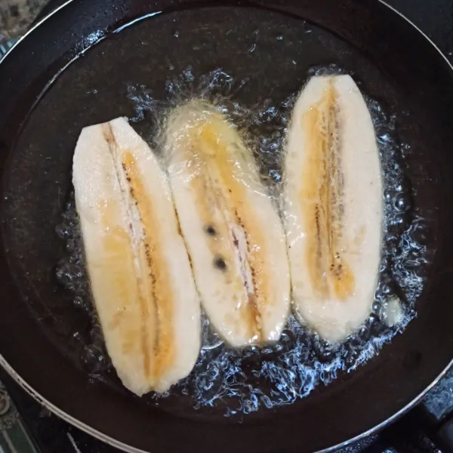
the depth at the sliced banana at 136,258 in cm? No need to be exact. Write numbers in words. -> Forty-five centimetres.
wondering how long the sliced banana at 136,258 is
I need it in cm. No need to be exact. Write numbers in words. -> Fourteen centimetres.
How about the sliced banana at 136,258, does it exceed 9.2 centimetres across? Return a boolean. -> False
